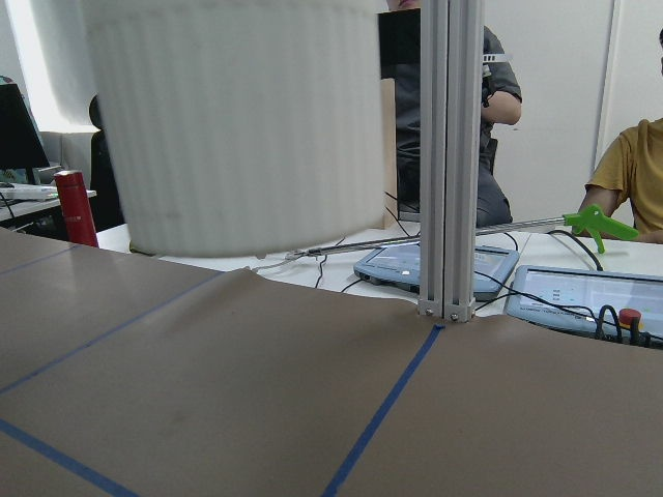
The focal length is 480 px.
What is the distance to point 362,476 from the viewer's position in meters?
0.387

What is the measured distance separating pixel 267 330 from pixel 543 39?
82.20 inches

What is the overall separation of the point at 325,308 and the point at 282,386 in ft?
0.599

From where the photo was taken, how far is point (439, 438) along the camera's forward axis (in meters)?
0.422

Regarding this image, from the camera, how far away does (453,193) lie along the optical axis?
1.820 feet

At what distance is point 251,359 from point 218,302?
6.96 inches

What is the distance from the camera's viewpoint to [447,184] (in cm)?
55.6

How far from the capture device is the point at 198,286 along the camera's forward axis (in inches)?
30.47

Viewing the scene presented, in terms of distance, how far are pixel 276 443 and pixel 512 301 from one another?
1.737 ft

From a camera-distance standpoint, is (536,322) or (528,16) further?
(528,16)

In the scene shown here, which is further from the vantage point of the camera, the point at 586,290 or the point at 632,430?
the point at 586,290

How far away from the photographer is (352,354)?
1.832 feet

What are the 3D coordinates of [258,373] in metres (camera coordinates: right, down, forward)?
(-0.083, 0.141, 0.534)

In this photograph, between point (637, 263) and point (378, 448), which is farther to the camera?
point (637, 263)

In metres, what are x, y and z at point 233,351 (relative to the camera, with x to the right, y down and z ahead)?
(-0.121, 0.127, 0.582)

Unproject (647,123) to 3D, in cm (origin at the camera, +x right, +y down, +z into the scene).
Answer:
(90.5, -35.4, 137.1)

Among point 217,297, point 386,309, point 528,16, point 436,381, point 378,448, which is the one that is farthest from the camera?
point 528,16

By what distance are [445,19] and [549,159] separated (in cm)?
199.5

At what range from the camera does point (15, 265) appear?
3.049 feet

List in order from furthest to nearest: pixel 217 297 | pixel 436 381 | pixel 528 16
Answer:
pixel 528 16, pixel 217 297, pixel 436 381

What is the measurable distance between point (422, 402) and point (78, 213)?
105.0 cm

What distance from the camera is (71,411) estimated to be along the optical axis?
0.489m

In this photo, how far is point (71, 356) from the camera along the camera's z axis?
592mm
